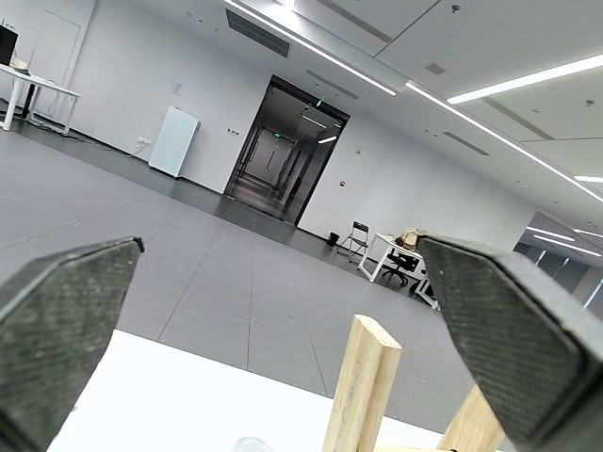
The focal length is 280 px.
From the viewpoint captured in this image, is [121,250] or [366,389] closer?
[121,250]

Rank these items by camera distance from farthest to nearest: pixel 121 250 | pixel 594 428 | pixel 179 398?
pixel 179 398, pixel 121 250, pixel 594 428

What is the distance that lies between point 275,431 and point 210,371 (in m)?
0.119

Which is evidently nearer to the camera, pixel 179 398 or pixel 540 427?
pixel 540 427

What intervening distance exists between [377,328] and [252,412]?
261 millimetres

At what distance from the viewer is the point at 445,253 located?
80 mm

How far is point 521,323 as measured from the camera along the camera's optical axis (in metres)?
0.056

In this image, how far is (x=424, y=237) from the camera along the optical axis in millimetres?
92

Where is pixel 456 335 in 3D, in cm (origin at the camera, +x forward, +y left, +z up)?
(7.7, -4.4, -2.7)

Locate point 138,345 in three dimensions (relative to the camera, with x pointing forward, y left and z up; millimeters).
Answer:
(396, 216, -154)

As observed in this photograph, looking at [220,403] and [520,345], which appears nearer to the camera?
[520,345]

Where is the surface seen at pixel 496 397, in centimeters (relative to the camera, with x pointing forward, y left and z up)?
(6.4, -4.5, -3.7)

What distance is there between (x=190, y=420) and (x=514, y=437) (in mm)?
361

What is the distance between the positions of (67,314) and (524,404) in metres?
0.096

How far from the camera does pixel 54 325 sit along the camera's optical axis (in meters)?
0.059

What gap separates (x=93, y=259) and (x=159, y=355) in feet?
1.273

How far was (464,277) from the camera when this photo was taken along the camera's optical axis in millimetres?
72

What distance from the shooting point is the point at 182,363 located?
401 millimetres

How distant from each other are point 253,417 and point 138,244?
36.2 centimetres

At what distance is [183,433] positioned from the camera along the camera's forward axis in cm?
31.3

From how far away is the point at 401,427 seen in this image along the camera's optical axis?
0.472m

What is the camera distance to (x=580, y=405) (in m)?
0.046

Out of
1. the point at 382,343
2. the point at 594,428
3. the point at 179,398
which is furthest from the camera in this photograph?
the point at 179,398
